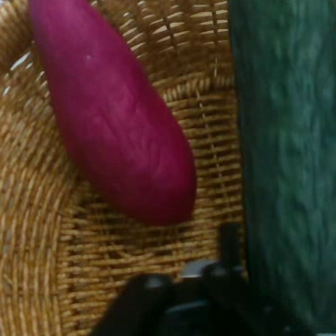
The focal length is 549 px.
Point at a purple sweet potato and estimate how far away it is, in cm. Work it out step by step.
Location: (109, 123)
Opposite edges: (60, 134), (147, 78)
Span in pixels = √((147 − 60)² + (134 − 78)²) = 103 px
Real span ≈ 4.3 cm
Depth = focal length × real span / span in pixels = 549 × 4.3 / 103 = 22.9 cm
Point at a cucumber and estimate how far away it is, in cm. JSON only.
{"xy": [291, 114], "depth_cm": 16.8}
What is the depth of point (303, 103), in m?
0.169
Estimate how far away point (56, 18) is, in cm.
21.5
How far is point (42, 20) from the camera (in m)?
0.216
